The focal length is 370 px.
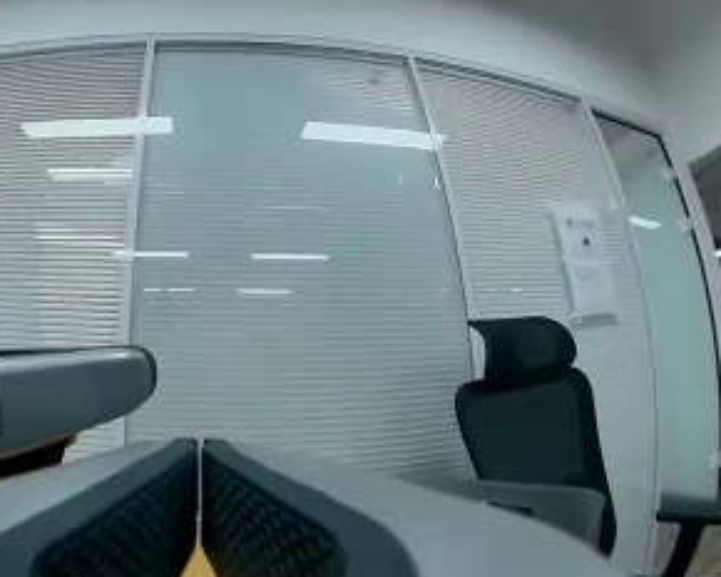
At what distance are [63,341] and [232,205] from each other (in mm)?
663

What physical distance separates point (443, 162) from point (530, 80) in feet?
2.787

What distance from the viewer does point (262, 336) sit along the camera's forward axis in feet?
3.432

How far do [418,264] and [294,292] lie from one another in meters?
0.434

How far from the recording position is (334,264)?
3.876 ft

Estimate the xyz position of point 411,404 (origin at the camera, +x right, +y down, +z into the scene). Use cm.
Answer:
(16.3, 34.6, 117.8)

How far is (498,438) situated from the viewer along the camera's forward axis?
83.8 cm

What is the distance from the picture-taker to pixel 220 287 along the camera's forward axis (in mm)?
1028

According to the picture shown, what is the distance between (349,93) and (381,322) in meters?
0.874

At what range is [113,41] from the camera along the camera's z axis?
1043mm

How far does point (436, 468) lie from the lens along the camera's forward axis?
3.833 ft

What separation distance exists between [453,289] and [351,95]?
2.644 ft

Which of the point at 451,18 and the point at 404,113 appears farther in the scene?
the point at 451,18

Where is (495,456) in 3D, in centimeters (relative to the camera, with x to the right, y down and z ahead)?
(30.3, 35.0, 81.4)

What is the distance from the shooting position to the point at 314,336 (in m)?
1.106

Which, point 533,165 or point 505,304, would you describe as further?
point 533,165

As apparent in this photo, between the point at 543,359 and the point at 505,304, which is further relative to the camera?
the point at 505,304

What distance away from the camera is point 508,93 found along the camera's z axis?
1729mm

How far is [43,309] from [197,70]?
1026 mm

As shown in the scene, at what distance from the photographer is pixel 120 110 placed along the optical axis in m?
1.020

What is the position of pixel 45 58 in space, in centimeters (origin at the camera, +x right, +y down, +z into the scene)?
(-114.6, -92.5, 94.1)
